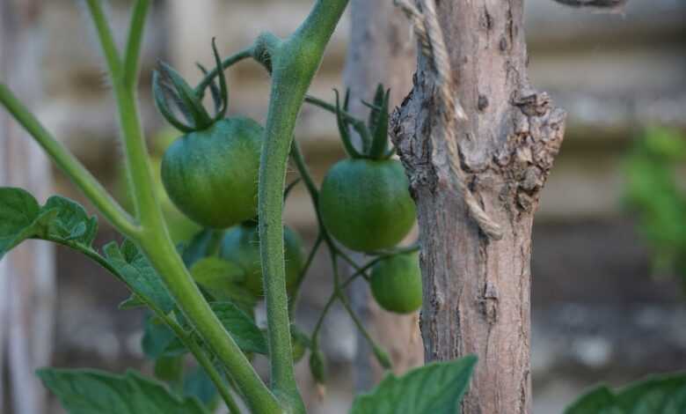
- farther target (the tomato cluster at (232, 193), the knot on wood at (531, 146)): The tomato cluster.
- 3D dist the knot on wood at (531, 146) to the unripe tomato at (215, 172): 12.9 cm.
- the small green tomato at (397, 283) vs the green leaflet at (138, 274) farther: The small green tomato.
